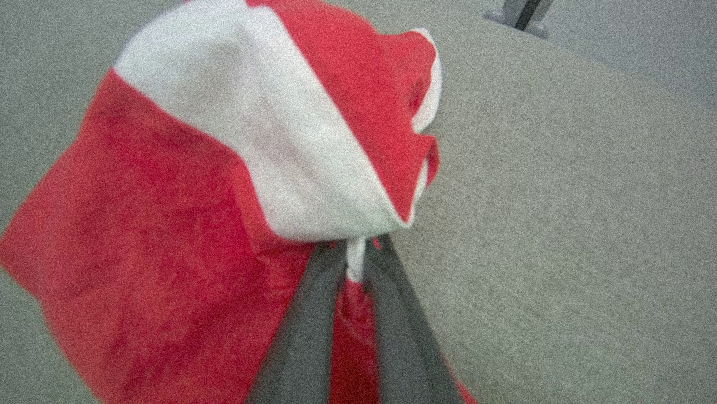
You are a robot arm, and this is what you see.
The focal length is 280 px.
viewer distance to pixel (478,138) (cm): 16.6
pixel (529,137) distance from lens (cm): 16.9
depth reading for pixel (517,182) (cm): 15.1
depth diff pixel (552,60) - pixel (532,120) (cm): 4.3
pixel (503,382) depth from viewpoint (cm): 10.8
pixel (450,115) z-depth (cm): 17.5
